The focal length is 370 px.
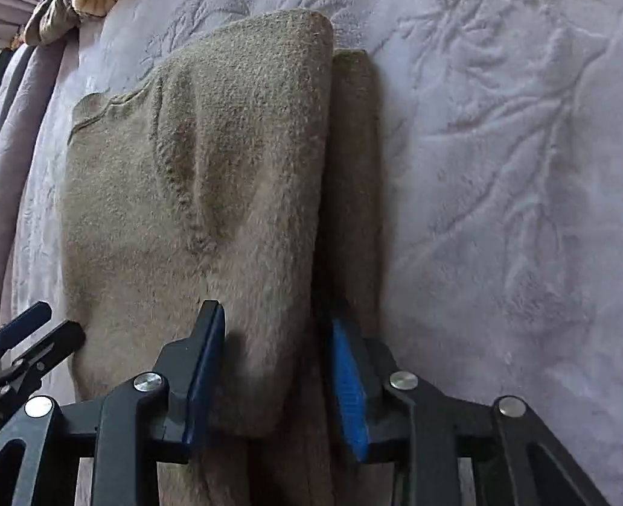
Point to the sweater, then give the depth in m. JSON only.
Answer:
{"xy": [198, 181], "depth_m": 0.142}

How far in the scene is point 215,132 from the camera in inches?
5.36

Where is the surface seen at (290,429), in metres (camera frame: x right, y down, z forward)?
(-0.006, 0.064, 0.123)

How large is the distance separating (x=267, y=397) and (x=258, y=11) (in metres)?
0.192

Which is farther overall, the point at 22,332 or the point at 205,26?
the point at 22,332

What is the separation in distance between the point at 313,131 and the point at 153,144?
9.5 cm

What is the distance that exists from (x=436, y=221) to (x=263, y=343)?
0.220ft

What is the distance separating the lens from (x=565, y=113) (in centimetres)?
8.8

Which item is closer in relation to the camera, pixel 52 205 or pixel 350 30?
pixel 350 30

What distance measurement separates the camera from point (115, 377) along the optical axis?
0.178 m

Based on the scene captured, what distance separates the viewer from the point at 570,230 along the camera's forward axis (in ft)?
0.293

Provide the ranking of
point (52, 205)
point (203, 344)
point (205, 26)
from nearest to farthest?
point (203, 344) → point (205, 26) → point (52, 205)

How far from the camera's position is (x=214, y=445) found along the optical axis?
0.392 feet

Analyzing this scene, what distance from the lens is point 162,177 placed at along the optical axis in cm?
15.9

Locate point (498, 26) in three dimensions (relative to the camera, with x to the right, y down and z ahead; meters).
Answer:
(0.067, -0.075, 0.097)

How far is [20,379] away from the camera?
16.2 centimetres

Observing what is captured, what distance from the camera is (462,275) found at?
11.0cm

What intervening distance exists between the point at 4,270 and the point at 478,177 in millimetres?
786
